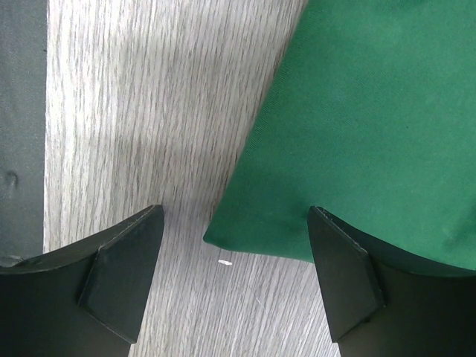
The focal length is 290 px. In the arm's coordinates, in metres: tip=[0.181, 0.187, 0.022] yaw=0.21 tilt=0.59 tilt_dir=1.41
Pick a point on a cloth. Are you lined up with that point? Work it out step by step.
Cloth: at (372, 126)
Spot straight below the gripper: (230, 206)
Error right in the image ≈ 0.077 m
Error up in the image ≈ 0.042 m
Image right, in the arm's axes = (cos(yaw), sin(yaw)) = (cos(0.21), sin(0.21)) = (0.978, 0.208)
Image up, in the arm's axes = (-sin(yaw), cos(yaw)) = (-0.208, 0.978)
Move = error right × image right + error up × image up = 0.077 × (0.978, 0.208) + 0.042 × (-0.208, 0.978) = (0.067, 0.057) m
Target = tip + move = (0.181, 0.187) + (0.067, 0.057) = (0.248, 0.244) m
Length of the move = √(0.067² + 0.057²) = 0.088 m
Lined up (within 0.02 m)? 0.088 ≥ 0.02, so no
